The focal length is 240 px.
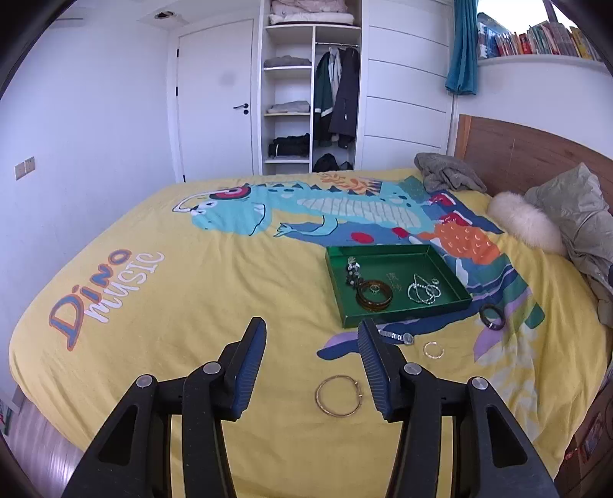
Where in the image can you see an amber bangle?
(374, 301)

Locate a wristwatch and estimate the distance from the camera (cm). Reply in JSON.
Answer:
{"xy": [399, 336], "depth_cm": 39.4}

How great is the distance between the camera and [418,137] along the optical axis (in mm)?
1460

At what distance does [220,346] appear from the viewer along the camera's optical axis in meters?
0.367

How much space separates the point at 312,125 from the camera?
1.521 metres

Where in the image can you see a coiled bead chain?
(423, 292)

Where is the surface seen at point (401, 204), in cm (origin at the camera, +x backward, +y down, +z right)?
(-90.7, -23.4, 36.9)

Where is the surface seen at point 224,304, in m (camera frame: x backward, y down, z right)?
(-0.449, 0.088, -0.177)

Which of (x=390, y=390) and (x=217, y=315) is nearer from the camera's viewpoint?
(x=390, y=390)

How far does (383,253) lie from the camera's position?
59.9 cm

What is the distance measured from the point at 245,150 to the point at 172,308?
2083 millimetres

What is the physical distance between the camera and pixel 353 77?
4.234ft

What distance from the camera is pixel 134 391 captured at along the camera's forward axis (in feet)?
0.180

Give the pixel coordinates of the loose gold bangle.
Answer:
[339,395]

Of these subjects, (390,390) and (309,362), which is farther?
(309,362)

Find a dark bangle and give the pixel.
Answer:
(492, 317)

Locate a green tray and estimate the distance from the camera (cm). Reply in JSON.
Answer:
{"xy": [452, 276], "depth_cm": 50.3}

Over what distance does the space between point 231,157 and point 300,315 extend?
7.214 ft

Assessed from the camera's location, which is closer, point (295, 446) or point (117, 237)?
point (295, 446)

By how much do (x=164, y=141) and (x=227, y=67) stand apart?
99.3 cm

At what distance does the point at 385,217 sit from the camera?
2.557 ft

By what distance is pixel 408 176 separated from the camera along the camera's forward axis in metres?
1.200

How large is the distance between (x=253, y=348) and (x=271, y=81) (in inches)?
84.28
